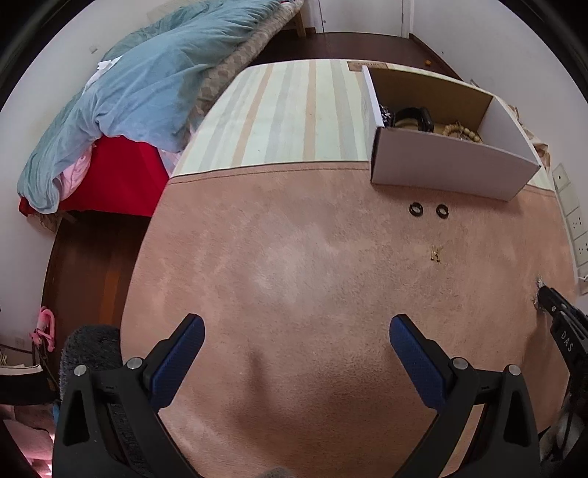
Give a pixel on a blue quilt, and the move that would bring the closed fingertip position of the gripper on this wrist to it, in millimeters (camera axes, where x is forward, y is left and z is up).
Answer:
[146, 85], offset (100, 240, 301)

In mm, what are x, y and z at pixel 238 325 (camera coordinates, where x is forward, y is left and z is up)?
(174, 47, -62)

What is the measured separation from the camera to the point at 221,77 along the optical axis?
0.398 meters

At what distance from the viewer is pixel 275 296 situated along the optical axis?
178 millimetres

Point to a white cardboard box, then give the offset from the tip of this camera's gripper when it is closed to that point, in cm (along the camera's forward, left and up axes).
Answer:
(452,167), offset (2.2, -13.7, 10.7)

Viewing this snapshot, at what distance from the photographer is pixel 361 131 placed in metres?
0.229

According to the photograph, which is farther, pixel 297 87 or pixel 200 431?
pixel 297 87

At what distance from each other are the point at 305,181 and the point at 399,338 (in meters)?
0.165

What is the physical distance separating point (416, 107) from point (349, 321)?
0.255 m

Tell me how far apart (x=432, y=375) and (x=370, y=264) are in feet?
0.384

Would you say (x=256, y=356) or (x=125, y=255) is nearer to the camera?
(x=256, y=356)

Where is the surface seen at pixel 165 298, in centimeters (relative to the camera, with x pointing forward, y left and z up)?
(19.3, 12.8, -4.8)

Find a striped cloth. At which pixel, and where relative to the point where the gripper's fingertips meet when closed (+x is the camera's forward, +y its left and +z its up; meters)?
(294, 114), offset (0.125, 0.001, 0.211)

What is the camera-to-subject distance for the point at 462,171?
0.153m

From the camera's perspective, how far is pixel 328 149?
0.734 feet

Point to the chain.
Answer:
(540, 285)

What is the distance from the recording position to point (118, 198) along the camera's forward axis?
511 mm

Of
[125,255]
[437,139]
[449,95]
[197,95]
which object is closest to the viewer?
[437,139]

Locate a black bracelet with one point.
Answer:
[412,113]

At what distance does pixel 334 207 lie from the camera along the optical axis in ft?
0.648

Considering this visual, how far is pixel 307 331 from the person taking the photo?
0.165 metres

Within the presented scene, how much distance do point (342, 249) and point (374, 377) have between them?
0.348 feet
